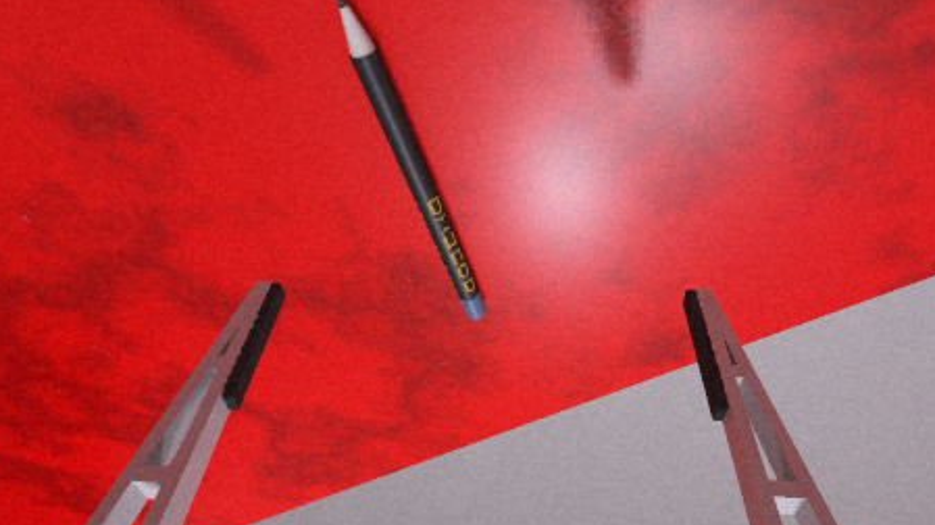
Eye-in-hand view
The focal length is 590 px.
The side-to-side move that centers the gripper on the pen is 2.7 centimetres to the left.
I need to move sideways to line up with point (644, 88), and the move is 4.6 centimetres to the right.
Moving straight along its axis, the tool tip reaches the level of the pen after 5.3 centimetres.
